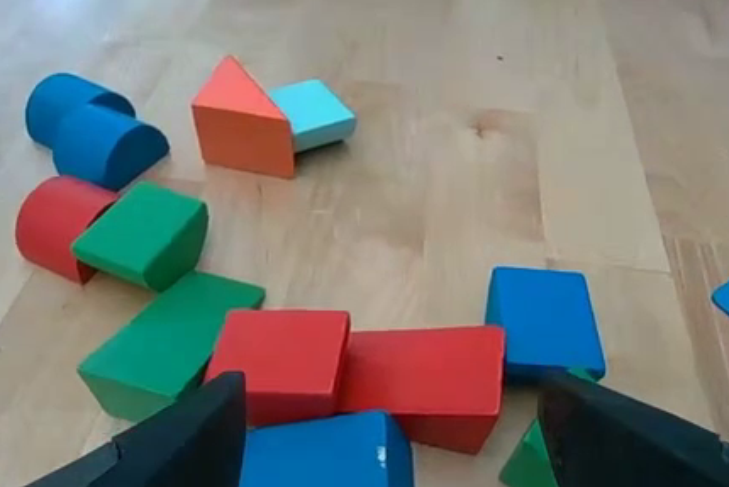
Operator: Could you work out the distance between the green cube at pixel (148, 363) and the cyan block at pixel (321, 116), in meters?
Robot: 0.133 meters
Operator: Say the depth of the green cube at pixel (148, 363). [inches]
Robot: 6.0 inches
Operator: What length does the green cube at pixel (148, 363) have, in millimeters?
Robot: 60 millimeters
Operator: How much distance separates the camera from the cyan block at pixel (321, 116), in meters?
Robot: 0.231 meters
